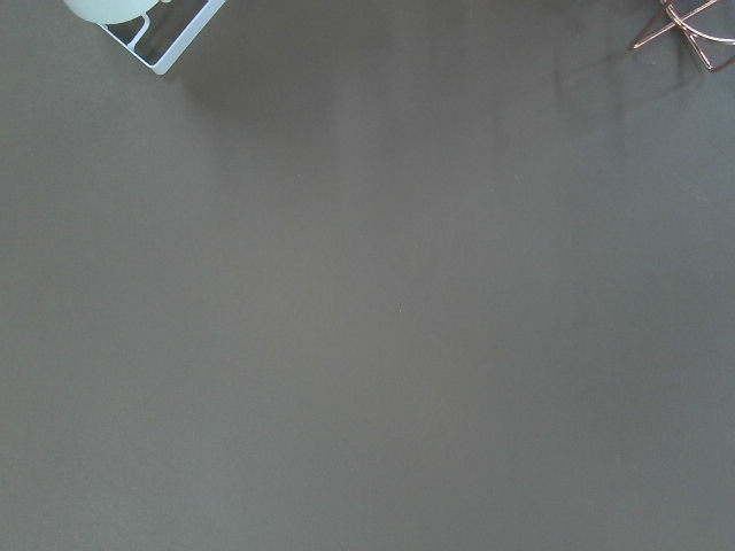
The camera depth at the surface at (141,506) is sixteen inches.
A string stretched from the surface at (63,144) to the surface at (141,506) would measure eleven inches.
The direct distance between the surface at (567,505) and the surface at (430,32) works out to fourteen inches.
The vector from the surface at (403,357) to the surface at (548,280) has a length of five inches.
The distance from the camera to the surface at (548,280) comes out to fifteen inches.
